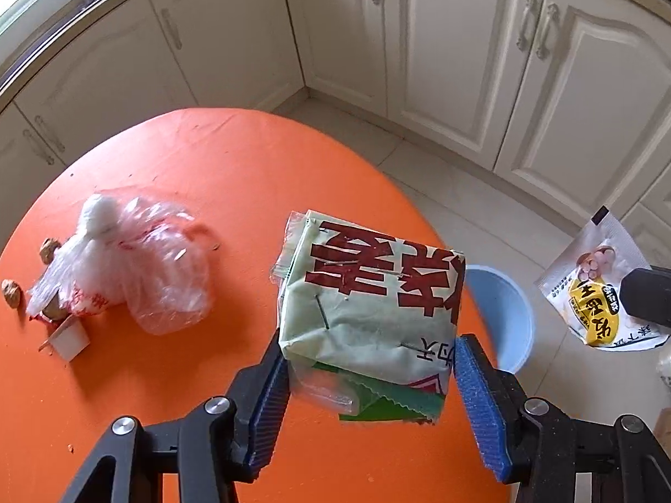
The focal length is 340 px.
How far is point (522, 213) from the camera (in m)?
1.077
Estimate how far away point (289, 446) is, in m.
0.173
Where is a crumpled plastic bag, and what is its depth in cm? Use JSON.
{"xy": [126, 264], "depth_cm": 19.1}
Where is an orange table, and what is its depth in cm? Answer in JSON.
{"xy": [163, 381], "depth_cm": 19.0}
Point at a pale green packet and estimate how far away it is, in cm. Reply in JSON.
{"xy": [368, 303], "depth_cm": 10.4}
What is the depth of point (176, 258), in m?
0.196
